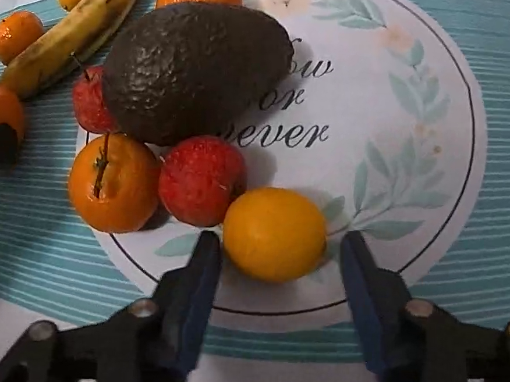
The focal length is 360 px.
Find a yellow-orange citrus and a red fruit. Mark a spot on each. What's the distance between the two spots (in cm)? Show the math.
Yellow-orange citrus: at (275, 233), depth ~ 10.6 cm
Red fruit: at (202, 181), depth ~ 11.5 cm
Offset in the image plane ~ 2.8 cm
Depth offset = 11.5 - 10.6 = 0.9 cm
Total distance = sqrt(offset in the image plane**2 + depth offset**2) = sqrt(2.8**2 + 0.9**2) = 2.9 cm
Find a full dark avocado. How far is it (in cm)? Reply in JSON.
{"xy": [195, 70], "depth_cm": 11.9}
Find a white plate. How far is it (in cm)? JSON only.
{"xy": [396, 72], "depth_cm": 16.5}
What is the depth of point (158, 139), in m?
0.128
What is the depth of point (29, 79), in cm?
16.5
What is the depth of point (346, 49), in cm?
17.5
